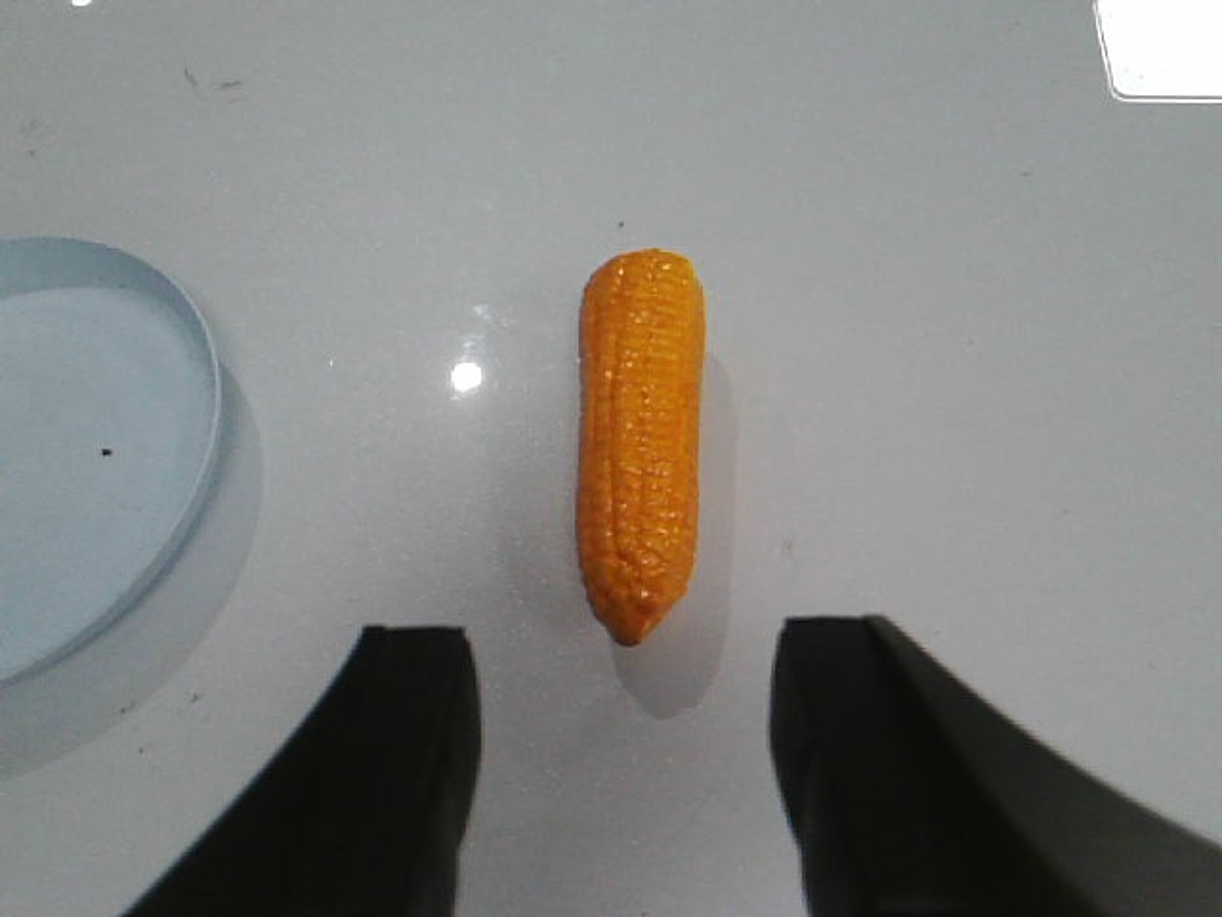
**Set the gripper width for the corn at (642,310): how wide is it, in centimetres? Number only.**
3.7

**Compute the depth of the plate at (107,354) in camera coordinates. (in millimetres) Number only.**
371

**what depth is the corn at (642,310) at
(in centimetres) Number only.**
31.1

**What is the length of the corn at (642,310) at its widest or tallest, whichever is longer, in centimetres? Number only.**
13.2

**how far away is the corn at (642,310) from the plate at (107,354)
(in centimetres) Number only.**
21.5

